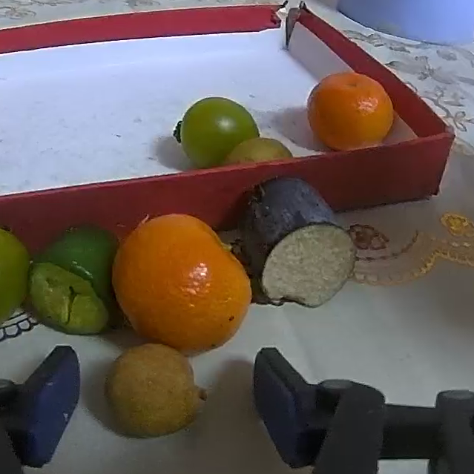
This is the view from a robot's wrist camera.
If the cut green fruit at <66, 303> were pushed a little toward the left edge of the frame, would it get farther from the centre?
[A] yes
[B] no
A
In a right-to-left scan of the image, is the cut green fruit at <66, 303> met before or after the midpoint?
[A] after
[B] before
A
